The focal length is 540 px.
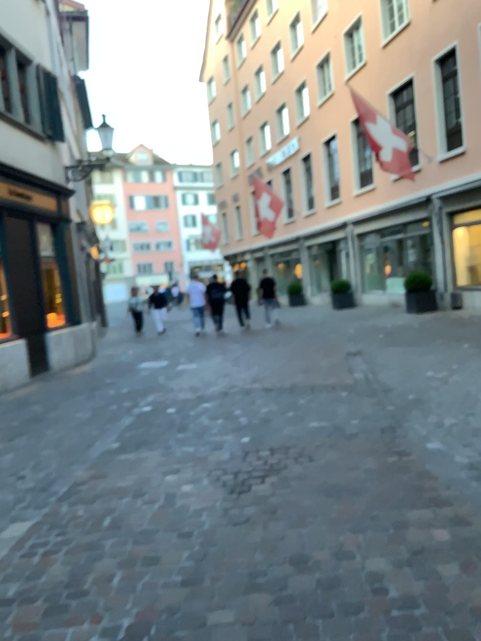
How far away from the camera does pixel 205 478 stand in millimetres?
3611

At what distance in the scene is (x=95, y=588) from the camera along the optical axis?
2.38m

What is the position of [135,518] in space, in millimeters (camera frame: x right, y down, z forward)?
(-596, 1174, 3092)

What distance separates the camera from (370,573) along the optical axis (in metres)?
2.29

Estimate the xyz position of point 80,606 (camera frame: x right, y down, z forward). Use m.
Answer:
(-0.67, 1.23, 2.26)

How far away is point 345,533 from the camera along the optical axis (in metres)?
2.66

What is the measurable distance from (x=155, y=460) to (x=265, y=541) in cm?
163

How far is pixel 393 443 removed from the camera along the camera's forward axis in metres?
3.99

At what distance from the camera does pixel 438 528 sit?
266cm

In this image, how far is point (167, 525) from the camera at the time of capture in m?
2.94

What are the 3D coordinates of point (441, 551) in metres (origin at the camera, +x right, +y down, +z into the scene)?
(0.91, 1.07, 2.44)

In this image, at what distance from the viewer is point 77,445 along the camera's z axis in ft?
15.5

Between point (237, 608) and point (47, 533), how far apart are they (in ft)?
4.63

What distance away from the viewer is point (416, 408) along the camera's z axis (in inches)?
185

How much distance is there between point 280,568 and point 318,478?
43.5 inches
